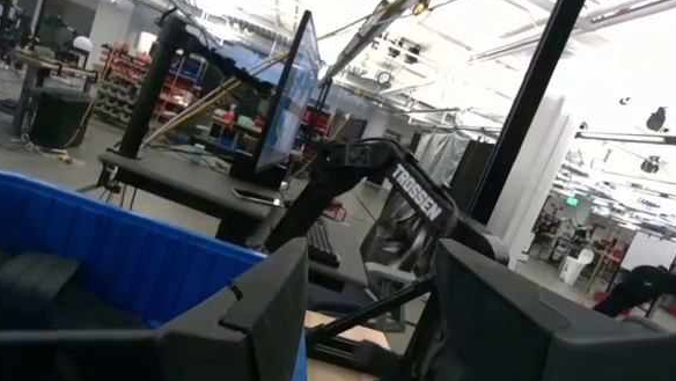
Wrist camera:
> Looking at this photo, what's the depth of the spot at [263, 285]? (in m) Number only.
0.075
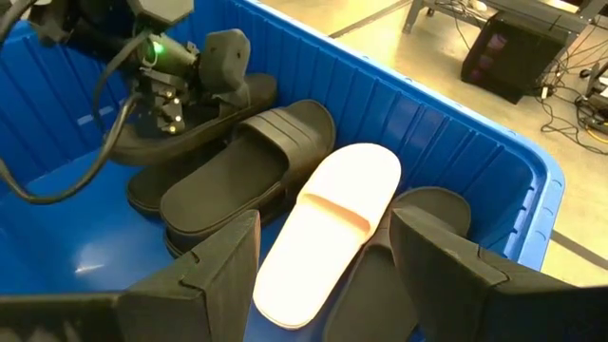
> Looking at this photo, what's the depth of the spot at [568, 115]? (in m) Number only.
2.304
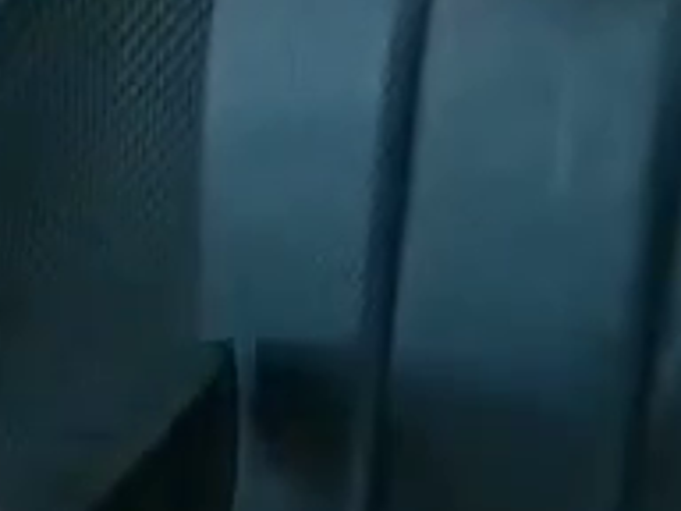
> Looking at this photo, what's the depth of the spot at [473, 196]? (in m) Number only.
0.100
